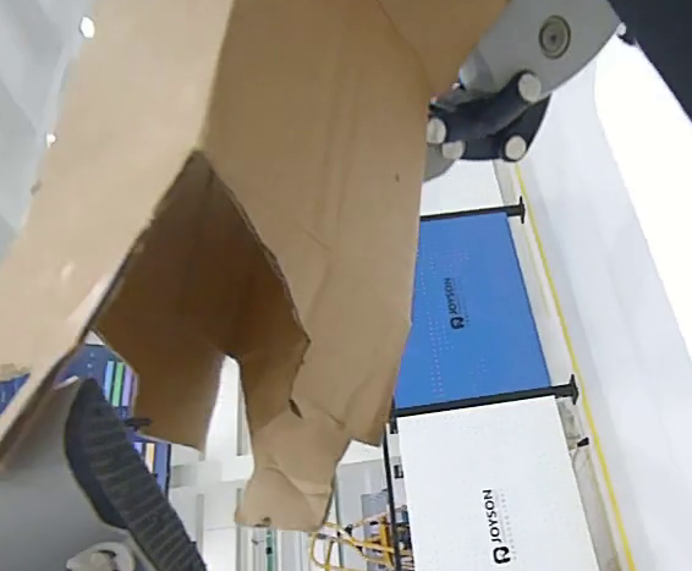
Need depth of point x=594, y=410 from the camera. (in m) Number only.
2.8
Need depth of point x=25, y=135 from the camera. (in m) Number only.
7.5
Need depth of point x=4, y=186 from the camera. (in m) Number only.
7.0
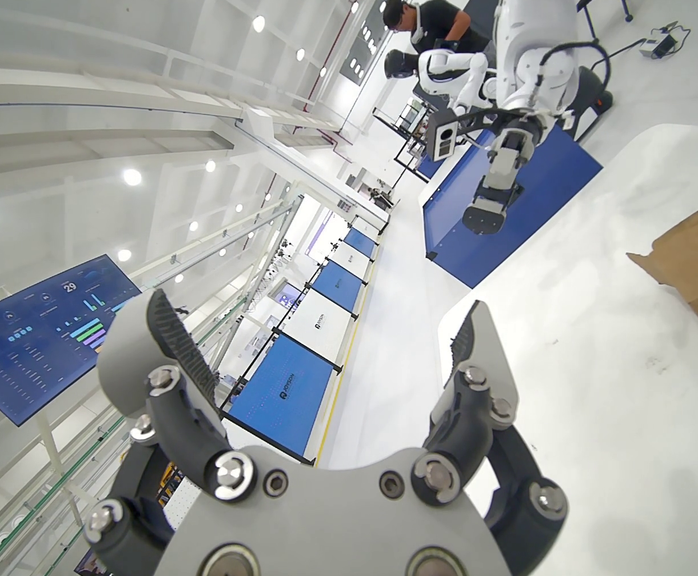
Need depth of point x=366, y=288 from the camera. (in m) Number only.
6.0
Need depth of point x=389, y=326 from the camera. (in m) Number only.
3.4
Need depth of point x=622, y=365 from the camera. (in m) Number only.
0.3
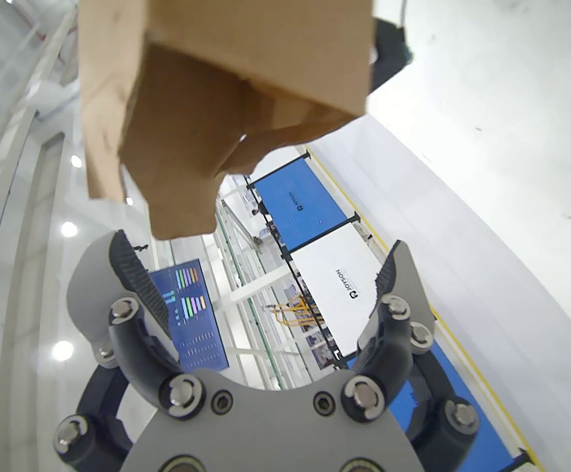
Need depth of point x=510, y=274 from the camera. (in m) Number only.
1.3
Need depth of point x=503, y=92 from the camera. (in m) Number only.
0.3
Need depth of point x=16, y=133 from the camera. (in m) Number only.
4.7
